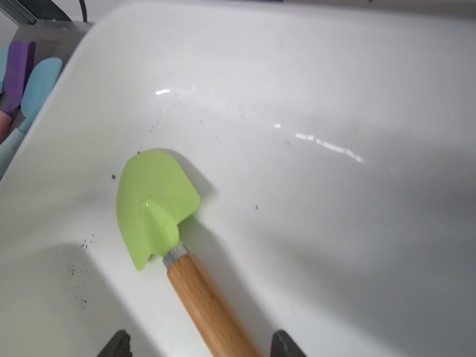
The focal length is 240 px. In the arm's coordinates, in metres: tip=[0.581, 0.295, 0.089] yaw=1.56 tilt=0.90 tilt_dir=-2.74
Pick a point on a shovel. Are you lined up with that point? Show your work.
Shovel: pixel (158, 204)
Spot straight below the gripper: (242, 328)
Error right in the picture ~ -0.054 m
Error up in the picture ~ 0.069 m
Picture right, in the arm's axes = (cos(yaw), sin(yaw)) = (cos(1.56), sin(1.56)) = (0.011, 1.000)
Picture up, in the arm's axes = (-sin(yaw), cos(yaw)) = (-1.000, 0.011)
Move = error right * picture right + error up * picture up = -0.054 * (0.011, 1.000) + 0.069 * (-1.000, 0.011) = (-0.070, -0.053) m
Goal = tip + move = (0.581, 0.295) + (-0.070, -0.053) = (0.511, 0.242) m
Length of the move = sqrt((-0.070)**2 + (-0.053)**2) = 0.088 m
Lined up (within 0.02 m)? 0.088 >= 0.02, so no
